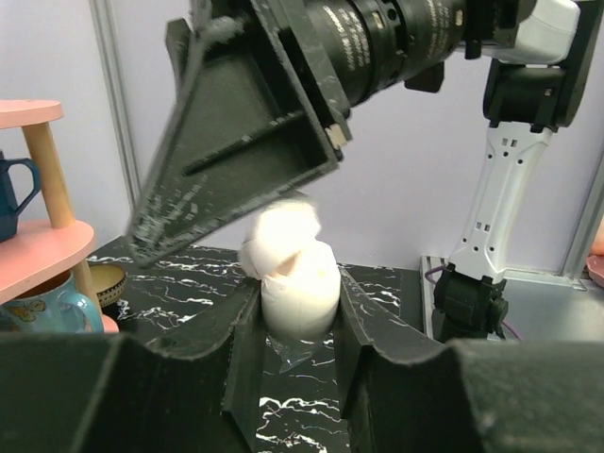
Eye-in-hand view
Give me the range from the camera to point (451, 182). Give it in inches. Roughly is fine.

Somewhere near 30 in.

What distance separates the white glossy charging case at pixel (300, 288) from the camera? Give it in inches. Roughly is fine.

The white glossy charging case at pixel (300, 288) sits about 4 in away.

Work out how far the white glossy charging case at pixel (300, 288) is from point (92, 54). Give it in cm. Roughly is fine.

About 92 cm apart.

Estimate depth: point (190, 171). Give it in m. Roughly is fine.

Estimated at 0.13 m.

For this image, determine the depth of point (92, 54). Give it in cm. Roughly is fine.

Roughly 79 cm.

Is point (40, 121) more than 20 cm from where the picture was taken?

Yes

